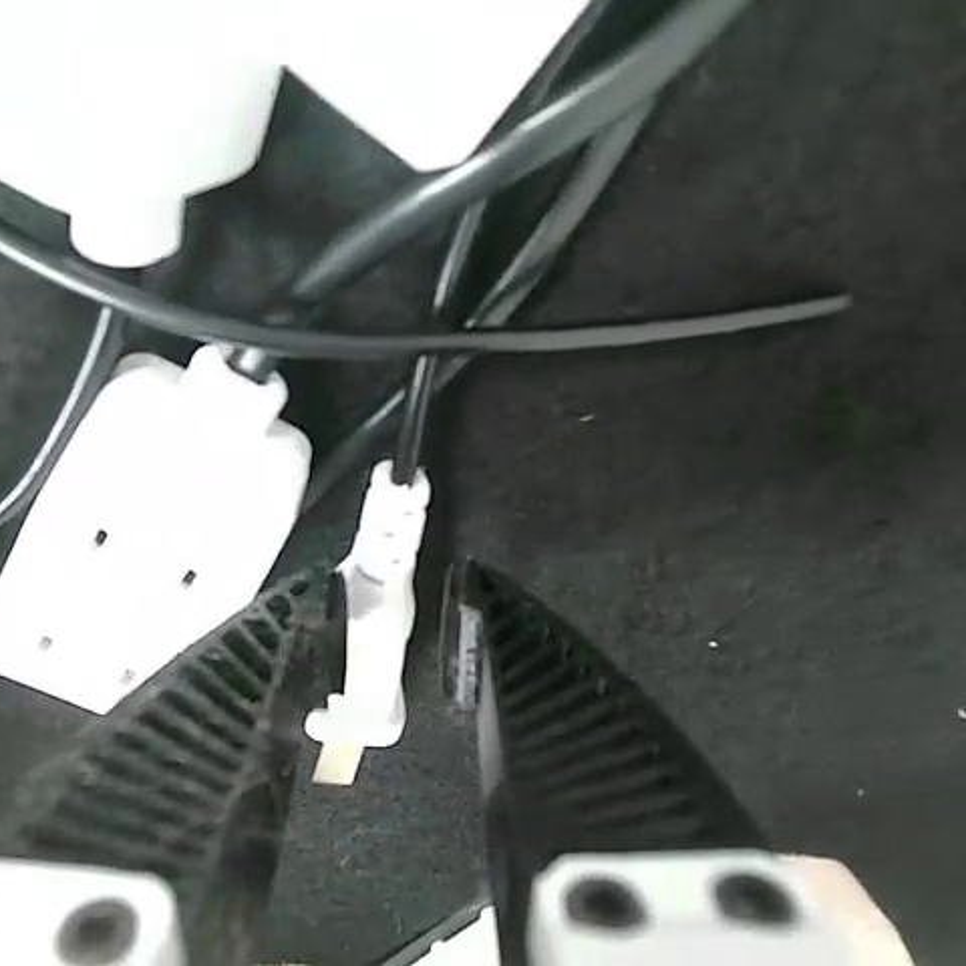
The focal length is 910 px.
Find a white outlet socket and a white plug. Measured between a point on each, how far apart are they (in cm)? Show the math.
White outlet socket: pixel (147, 524), depth ≈ 11.5 cm
White plug: pixel (381, 540), depth ≈ 11.8 cm
Offset across the image ≈ 2.9 cm
Depth offset = 11.8 − 11.5 = 0.3 cm
Total distance = √(offset across the image² + depth offset²) = √(2.9² + 0.3²) = 2.9 cm
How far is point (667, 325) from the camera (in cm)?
11.5
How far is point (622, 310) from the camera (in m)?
0.117
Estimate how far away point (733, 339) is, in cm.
11.9
